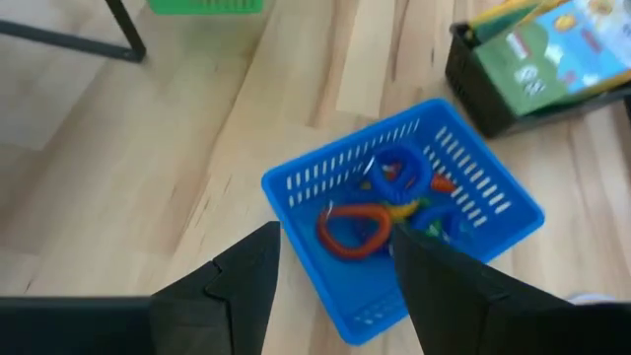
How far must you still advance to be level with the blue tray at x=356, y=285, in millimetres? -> 94 millimetres
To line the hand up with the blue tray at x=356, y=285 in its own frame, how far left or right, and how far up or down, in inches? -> right by 0.8 inches, down by 3.8 inches
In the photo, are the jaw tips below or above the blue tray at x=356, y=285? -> above
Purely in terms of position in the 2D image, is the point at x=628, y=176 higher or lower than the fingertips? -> higher
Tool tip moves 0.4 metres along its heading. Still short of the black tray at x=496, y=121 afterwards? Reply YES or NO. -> NO
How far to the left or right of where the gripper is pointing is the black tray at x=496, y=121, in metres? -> right by 0.147 metres
